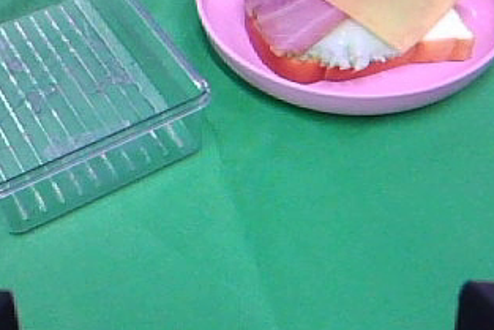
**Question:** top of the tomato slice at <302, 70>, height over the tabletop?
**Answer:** 2.3 centimetres

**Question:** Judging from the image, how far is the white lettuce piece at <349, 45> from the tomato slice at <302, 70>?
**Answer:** 3.4 centimetres

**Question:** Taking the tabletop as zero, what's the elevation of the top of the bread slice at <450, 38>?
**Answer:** 2.5 centimetres

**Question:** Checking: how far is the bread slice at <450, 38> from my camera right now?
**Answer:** 49.4 centimetres

